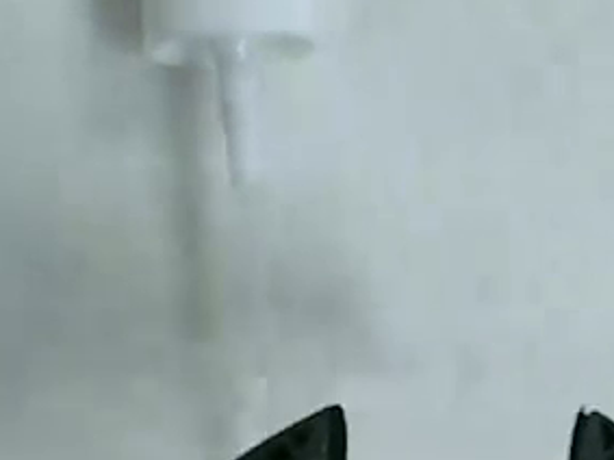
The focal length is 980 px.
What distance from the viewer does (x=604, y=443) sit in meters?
0.117

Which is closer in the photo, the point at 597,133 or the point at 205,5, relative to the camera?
the point at 205,5

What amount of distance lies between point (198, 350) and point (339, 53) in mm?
52

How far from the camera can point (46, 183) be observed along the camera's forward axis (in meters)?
0.152

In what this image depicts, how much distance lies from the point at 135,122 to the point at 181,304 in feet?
0.092

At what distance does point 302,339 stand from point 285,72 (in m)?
0.042

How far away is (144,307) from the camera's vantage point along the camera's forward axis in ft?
0.508

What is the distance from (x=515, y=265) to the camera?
16.5cm

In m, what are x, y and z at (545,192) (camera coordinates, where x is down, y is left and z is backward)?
(-0.007, -0.041, -0.166)

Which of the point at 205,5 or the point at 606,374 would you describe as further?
the point at 606,374

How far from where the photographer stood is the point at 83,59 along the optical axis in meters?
0.152

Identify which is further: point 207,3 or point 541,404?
point 541,404

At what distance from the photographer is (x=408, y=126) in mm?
161

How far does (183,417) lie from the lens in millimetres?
156

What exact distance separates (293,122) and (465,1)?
3.5cm

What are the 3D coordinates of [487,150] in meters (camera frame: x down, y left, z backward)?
(-0.013, -0.030, -0.164)

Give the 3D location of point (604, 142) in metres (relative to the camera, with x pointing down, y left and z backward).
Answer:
(-0.015, -0.051, -0.168)

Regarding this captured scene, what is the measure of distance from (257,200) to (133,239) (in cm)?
2.0

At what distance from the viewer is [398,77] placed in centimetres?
16.1

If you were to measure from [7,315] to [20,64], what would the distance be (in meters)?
0.037

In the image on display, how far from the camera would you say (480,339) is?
0.541ft
